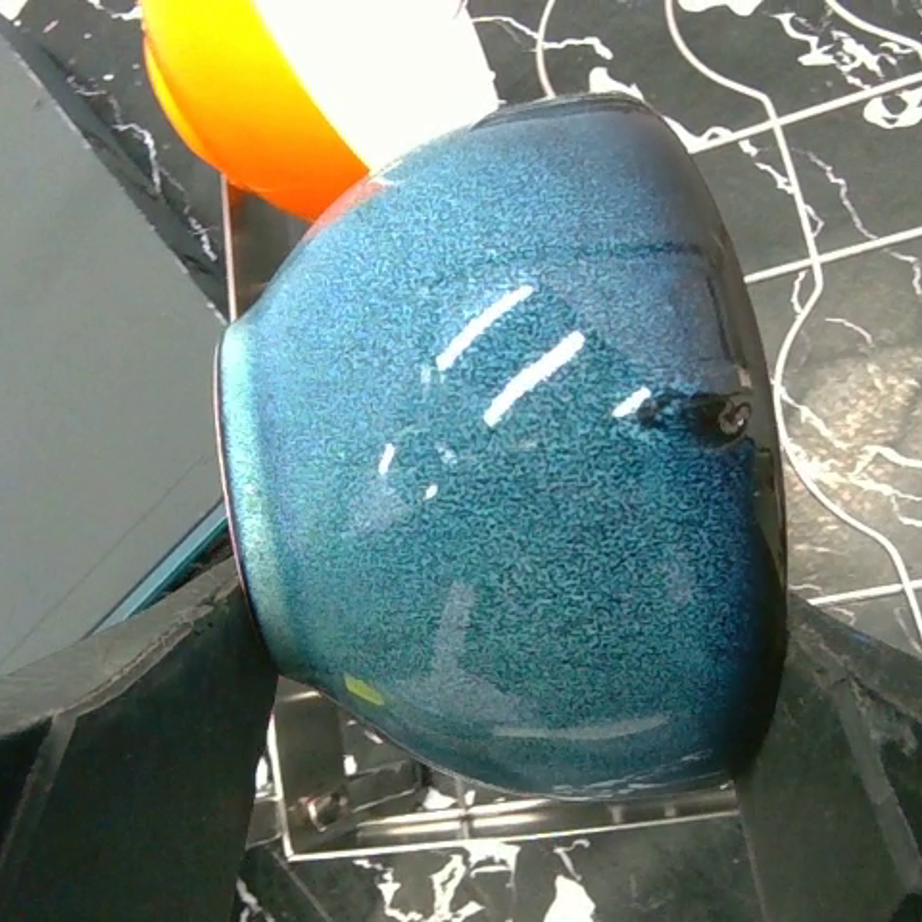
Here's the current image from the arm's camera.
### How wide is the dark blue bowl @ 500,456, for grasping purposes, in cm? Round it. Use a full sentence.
In reality, the dark blue bowl @ 500,456 is 7 cm wide.

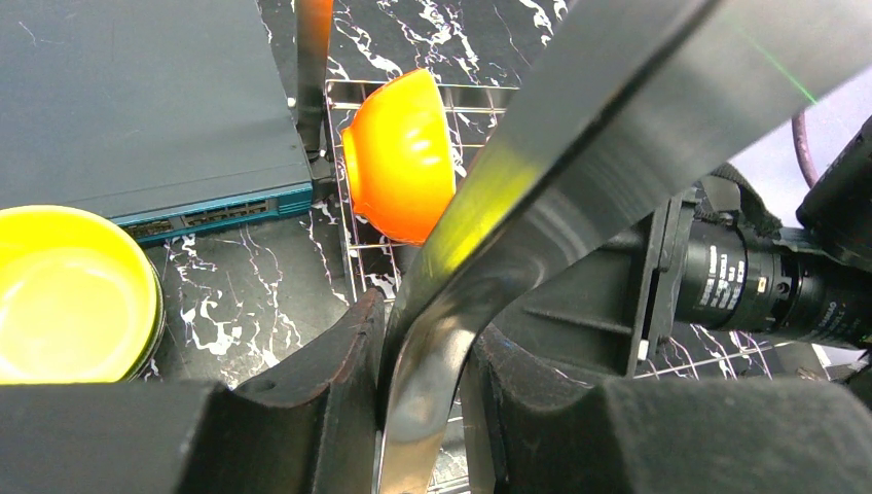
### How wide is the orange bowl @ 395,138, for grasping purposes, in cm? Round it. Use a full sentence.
In reality, the orange bowl @ 395,138 is 6 cm wide.

